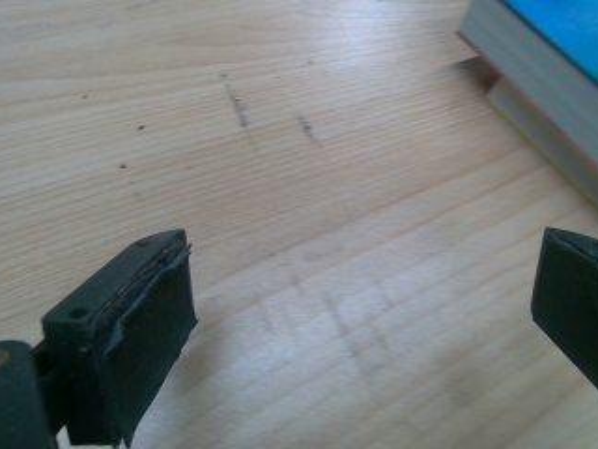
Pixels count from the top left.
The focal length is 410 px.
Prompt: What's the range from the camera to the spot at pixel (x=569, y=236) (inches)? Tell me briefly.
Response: The spot at pixel (x=569, y=236) sits 3.3 in from the camera.

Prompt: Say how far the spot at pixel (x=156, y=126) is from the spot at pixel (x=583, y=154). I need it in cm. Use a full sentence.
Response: Taking depth into account, the spot at pixel (x=156, y=126) and the spot at pixel (x=583, y=154) are 14.9 cm apart.

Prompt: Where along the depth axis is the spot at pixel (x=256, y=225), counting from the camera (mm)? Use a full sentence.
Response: Relative to the camera, the spot at pixel (x=256, y=225) sits at a depth of 132 mm.

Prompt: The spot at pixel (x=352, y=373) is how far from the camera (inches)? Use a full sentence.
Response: The spot at pixel (x=352, y=373) lies at roughly 4.4 in from the camera.

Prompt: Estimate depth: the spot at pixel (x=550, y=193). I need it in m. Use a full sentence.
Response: The spot at pixel (x=550, y=193) has a depth from the camera of 0.143 m.

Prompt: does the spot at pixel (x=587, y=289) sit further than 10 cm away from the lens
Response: no

